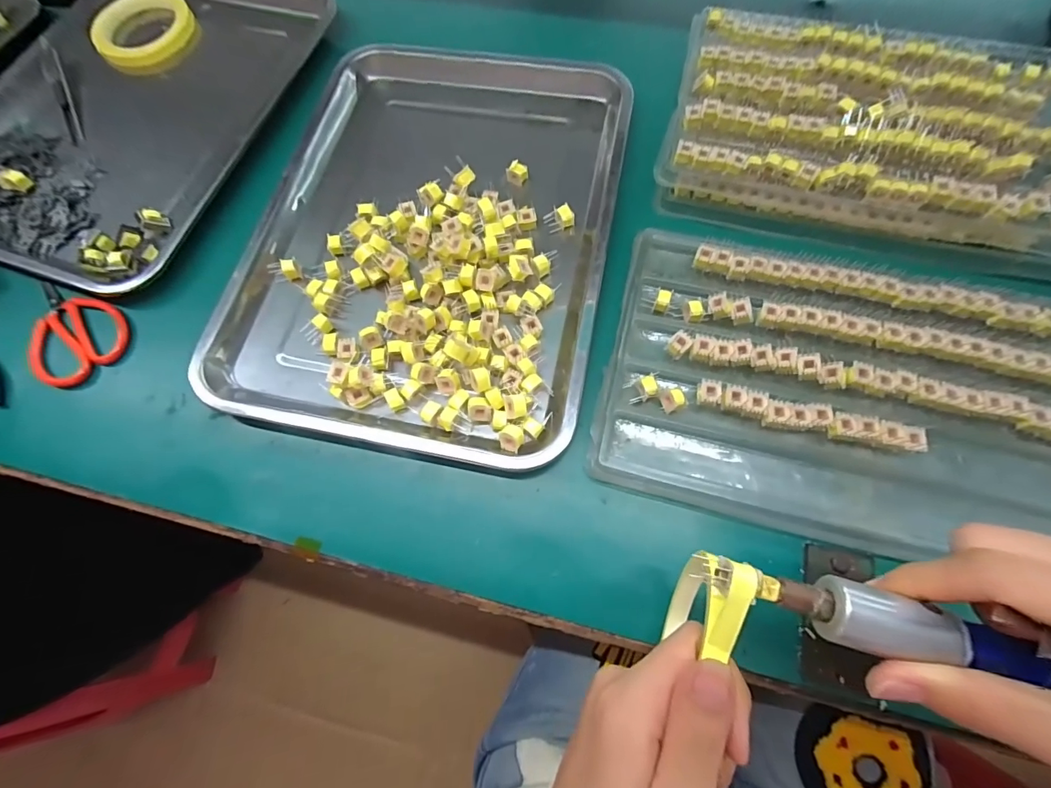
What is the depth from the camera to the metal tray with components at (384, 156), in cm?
37.5
